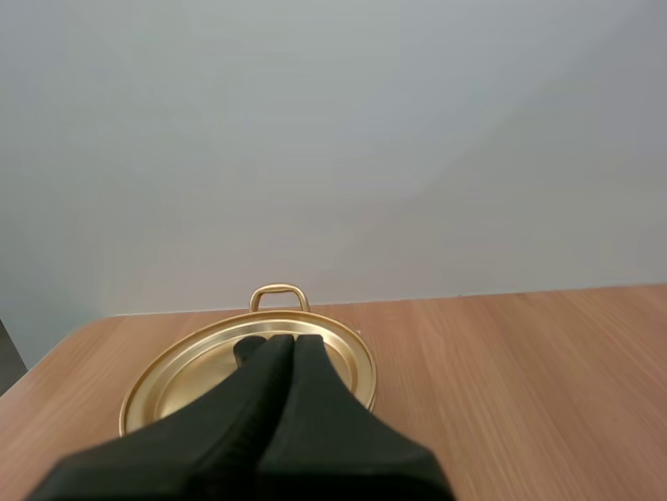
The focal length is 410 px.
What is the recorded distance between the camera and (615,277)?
0.489m

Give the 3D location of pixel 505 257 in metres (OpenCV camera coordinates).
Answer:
(0.196, 0.009, 0.481)

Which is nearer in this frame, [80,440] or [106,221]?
[80,440]

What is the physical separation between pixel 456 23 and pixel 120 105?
34.2 centimetres

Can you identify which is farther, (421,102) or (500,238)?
(500,238)

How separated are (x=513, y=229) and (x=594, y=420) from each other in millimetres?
219

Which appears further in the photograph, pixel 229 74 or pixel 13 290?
pixel 13 290

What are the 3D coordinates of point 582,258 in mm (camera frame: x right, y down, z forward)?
(288, 11, 480)

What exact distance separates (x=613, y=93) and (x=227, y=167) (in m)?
0.403

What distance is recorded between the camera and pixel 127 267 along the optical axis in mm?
492

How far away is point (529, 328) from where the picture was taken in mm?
429

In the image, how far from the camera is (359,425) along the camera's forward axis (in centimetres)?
6.7

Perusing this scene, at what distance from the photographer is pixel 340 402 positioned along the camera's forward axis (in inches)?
3.05

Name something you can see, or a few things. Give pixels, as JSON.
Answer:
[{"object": "loop handle", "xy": [278, 299]}]

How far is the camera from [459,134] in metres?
0.421

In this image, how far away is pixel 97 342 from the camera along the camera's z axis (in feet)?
1.525

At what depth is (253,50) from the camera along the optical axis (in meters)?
0.388

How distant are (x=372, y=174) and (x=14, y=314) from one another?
49.5 centimetres
